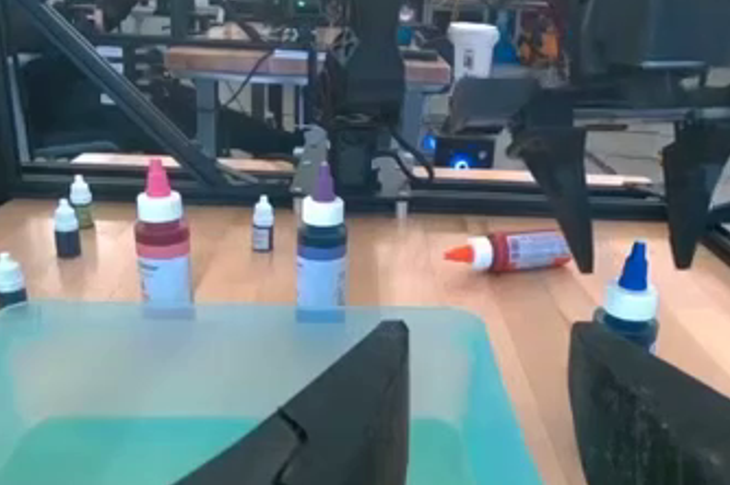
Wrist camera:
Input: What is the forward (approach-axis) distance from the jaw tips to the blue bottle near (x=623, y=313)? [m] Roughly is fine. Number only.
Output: 0.24
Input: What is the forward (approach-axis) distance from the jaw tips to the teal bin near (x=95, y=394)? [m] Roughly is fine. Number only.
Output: 0.24
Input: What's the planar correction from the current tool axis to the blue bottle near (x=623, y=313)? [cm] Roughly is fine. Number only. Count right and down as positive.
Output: [9, 11]
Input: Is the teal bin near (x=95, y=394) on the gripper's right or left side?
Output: left
